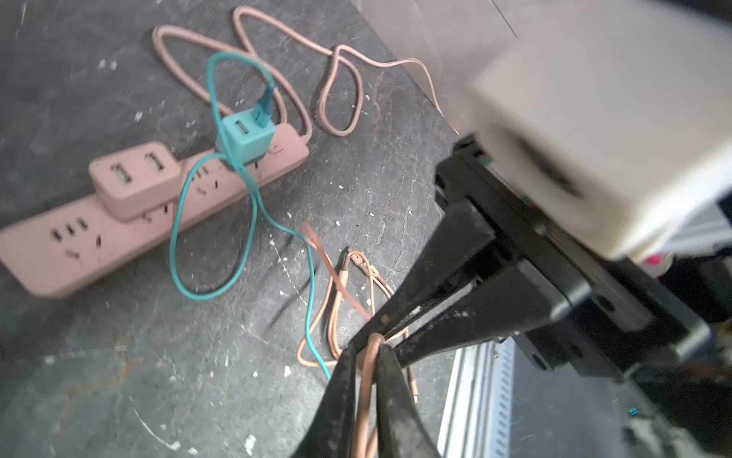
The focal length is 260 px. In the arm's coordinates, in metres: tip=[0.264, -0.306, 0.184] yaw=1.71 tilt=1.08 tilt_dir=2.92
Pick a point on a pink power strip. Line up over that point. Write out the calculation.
Pink power strip: pixel (62, 249)
Where the gripper would land: (257, 367)
Offset right in the picture ≈ -0.137 m
Offset up in the picture ≈ 0.061 m
Picture right, in the arm's axes = (cos(yaw), sin(yaw)) = (cos(1.71), sin(1.71)) = (-0.139, 0.990)
Picture up, in the arm's axes = (-sin(yaw), cos(yaw)) = (-0.990, -0.139)
Move = offset right × picture right + offset up × picture up = -0.137 × (-0.139, 0.990) + 0.061 × (-0.990, -0.139) = (-0.041, -0.144) m
Target = tip + move = (0.264, -0.306) + (-0.041, -0.144) = (0.223, -0.450) m
Distance to move = √((-0.041)² + (-0.144)²) = 0.150 m
Lined up to begin with (within 0.02 m)? 0.150 ≥ 0.02, so no
